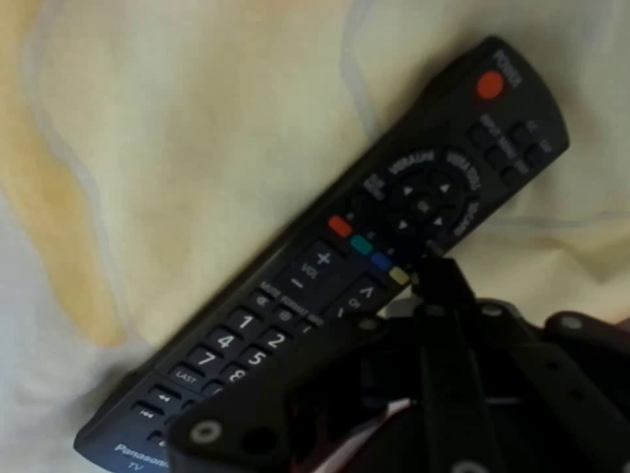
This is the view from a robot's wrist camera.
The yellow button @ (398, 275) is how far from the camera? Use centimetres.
Roughly 16.8 cm.
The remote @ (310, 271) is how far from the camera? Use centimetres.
I'd estimate 16.2 cm.
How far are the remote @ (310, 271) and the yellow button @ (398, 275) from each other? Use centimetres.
That's roughly 3.2 cm.
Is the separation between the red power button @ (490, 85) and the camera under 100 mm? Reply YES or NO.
NO
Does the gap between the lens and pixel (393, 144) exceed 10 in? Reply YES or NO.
NO
